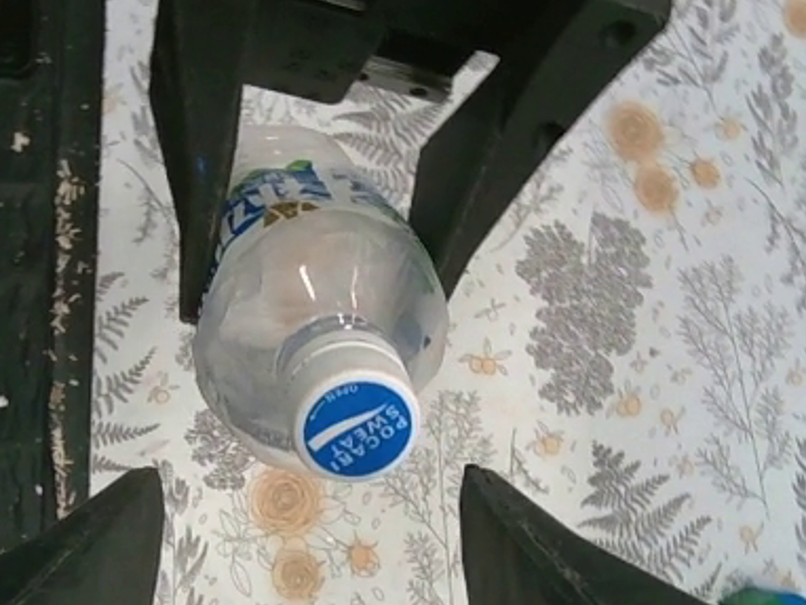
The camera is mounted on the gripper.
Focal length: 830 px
To pick up the cap at (353, 399), how wide is it across? A grasp on the cap at (353, 399) requires a jaw opening of about 2.7cm.
Estimate the distance from the camera to the bottle. The estimated depth of the bottle from the camera is 20.0cm.
Guess how far the cap at (353, 399) is from the lens. The cap at (353, 399) appears at a camera distance of 18.0cm.
Judging from the image, how far is the cap at (353, 399) from the bottle at (325, 321)? Taking depth into account, the cap at (353, 399) and the bottle at (325, 321) are 2.8cm apart.
